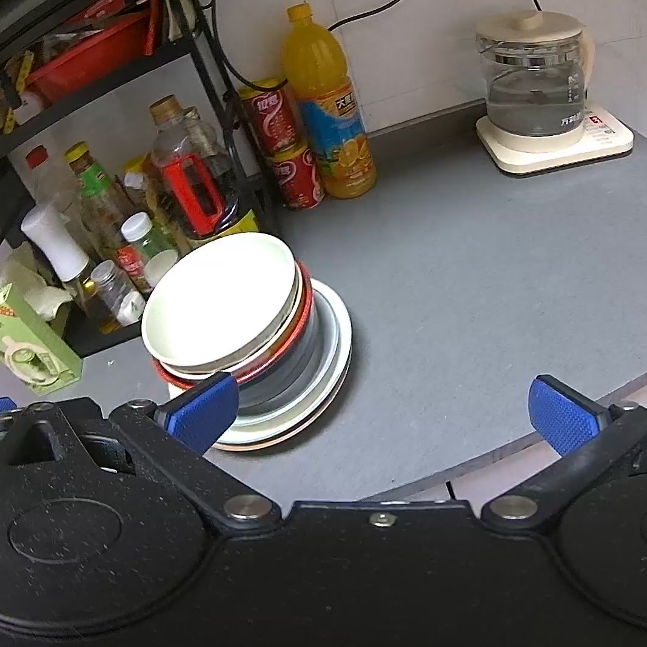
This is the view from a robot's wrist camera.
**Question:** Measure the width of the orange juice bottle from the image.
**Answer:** About 7.3cm

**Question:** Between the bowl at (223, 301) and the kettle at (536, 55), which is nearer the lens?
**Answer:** The bowl

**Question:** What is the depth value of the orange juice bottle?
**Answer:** About 52.1cm

